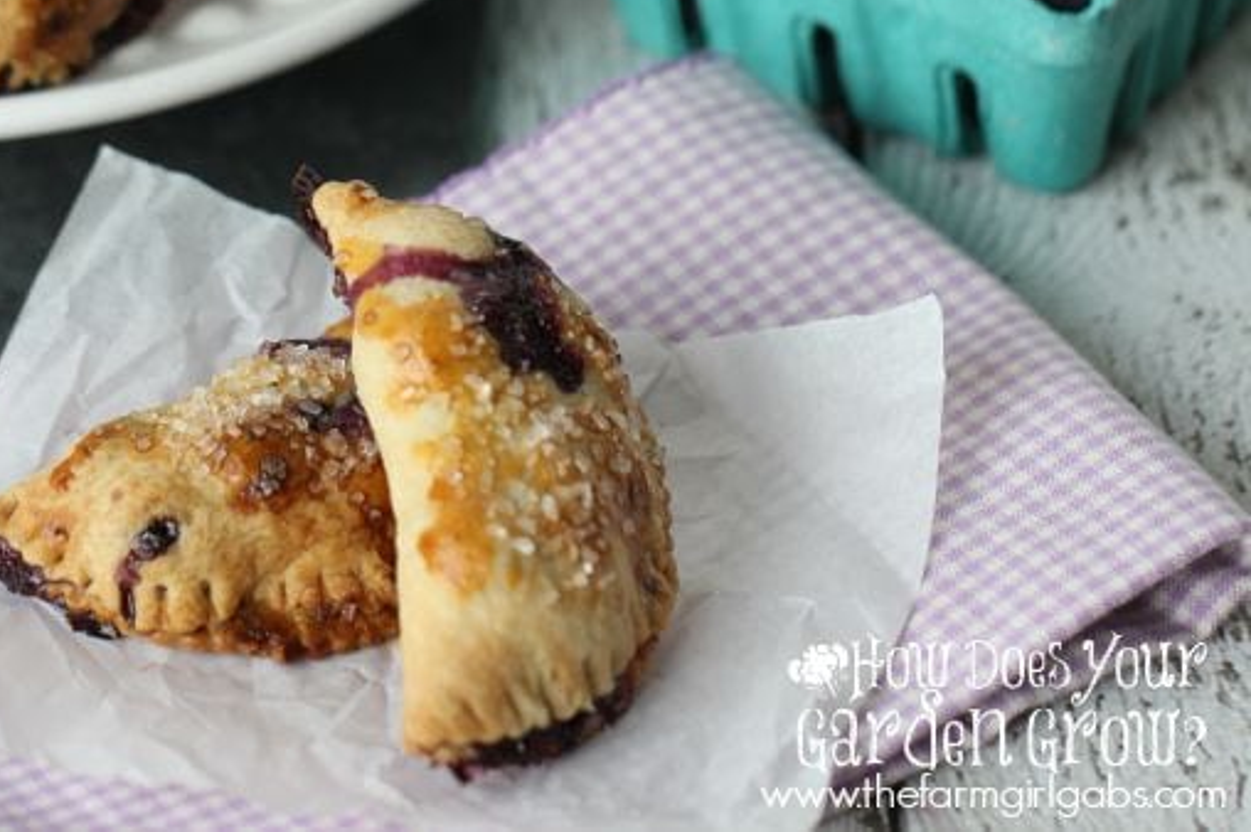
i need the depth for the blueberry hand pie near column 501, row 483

0.538 meters

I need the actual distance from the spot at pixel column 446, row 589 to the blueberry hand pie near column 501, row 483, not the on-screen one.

0.019 meters

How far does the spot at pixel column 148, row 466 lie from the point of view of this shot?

0.564 meters

